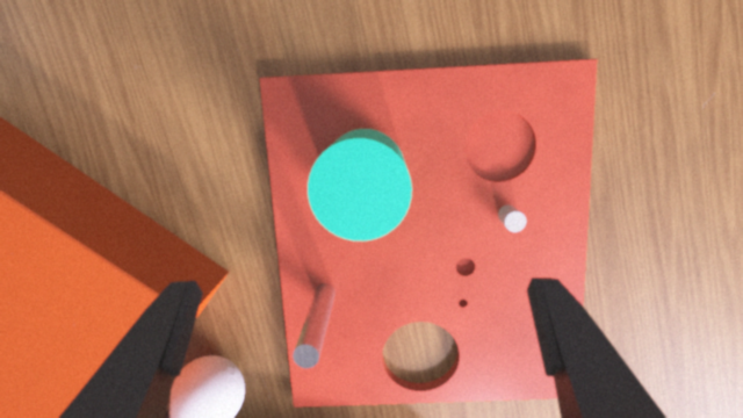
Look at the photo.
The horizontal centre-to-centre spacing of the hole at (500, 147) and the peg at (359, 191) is 3 inches.
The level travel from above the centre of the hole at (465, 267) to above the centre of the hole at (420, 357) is 2 inches.
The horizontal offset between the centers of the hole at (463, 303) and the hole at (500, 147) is 3 inches.
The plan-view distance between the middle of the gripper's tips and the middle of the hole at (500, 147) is 3 inches.
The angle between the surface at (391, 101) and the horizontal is 0°.
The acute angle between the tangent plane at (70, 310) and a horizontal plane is 0°.
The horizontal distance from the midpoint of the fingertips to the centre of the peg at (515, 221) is 3 inches.
